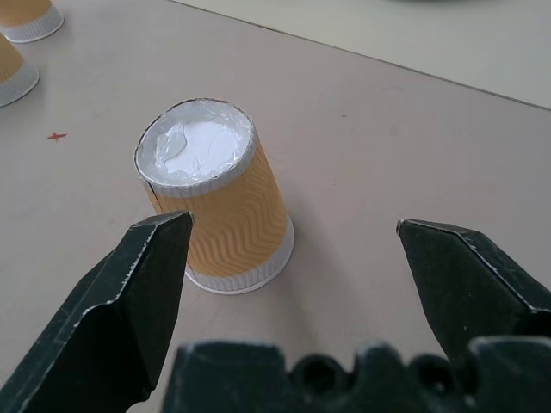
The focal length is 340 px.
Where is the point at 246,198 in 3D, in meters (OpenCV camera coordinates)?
(-0.010, -0.003, 0.153)

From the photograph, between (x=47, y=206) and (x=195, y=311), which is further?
(x=47, y=206)

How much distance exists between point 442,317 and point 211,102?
0.14 metres

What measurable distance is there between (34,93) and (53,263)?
8.65 inches

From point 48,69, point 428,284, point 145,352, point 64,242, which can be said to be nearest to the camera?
point 145,352

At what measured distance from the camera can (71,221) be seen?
23.7 cm

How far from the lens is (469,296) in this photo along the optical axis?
0.07 metres

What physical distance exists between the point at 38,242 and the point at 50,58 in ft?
0.86

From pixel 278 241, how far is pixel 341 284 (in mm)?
42

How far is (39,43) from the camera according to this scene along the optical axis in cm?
40.4

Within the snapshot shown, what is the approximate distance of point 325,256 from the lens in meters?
0.20

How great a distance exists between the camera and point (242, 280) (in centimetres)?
18.2

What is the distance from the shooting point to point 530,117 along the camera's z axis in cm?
25.3

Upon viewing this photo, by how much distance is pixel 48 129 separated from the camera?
30.2cm

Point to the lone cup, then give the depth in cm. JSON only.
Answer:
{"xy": [215, 202], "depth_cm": 14.4}

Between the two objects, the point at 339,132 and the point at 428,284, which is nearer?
the point at 428,284

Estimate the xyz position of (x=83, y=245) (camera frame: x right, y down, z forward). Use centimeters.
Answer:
(-12.3, 2.7, 22.3)

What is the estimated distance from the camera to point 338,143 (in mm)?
256
